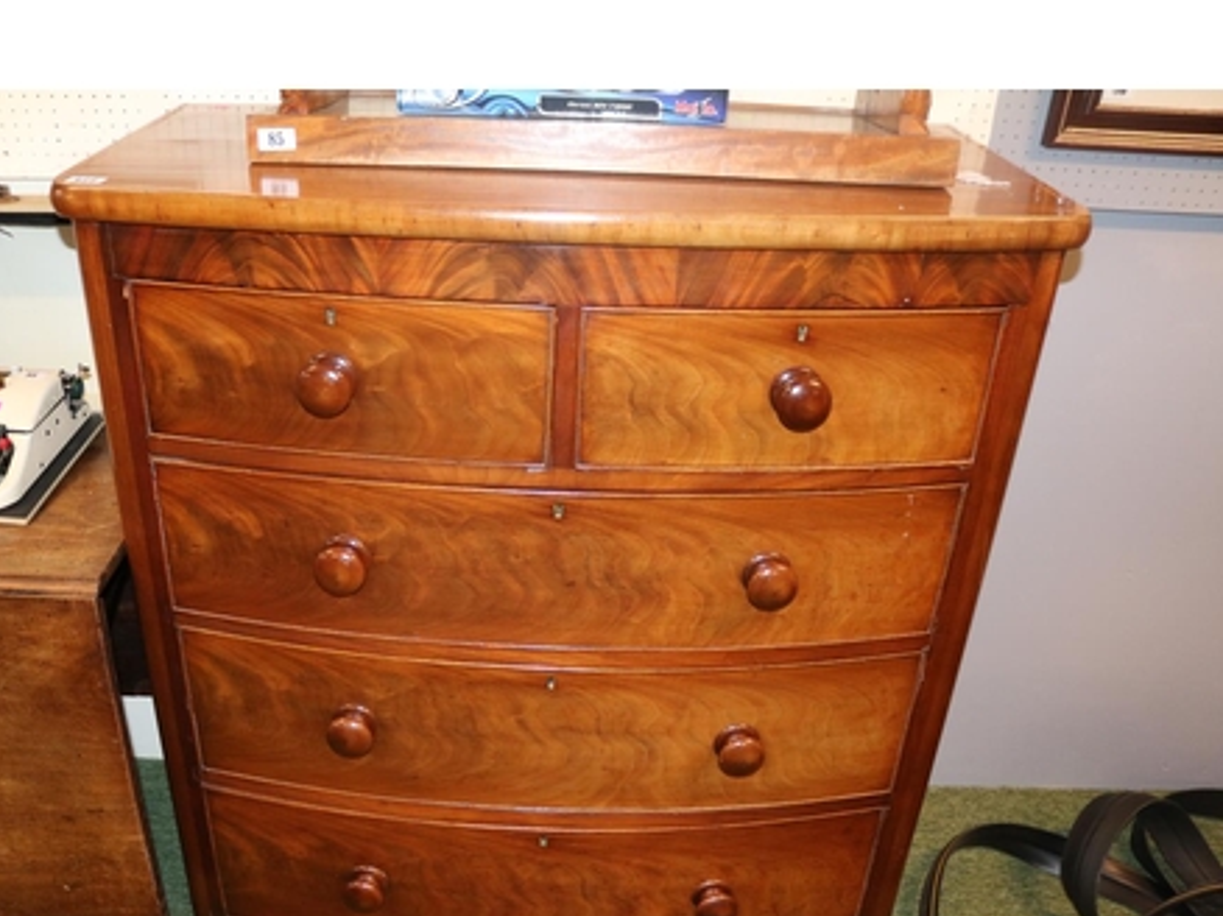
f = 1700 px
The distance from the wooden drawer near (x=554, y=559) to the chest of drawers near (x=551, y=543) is 0.02 metres.
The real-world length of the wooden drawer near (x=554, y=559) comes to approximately 0.88 metres.
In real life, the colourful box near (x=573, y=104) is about 0.36 metres long.
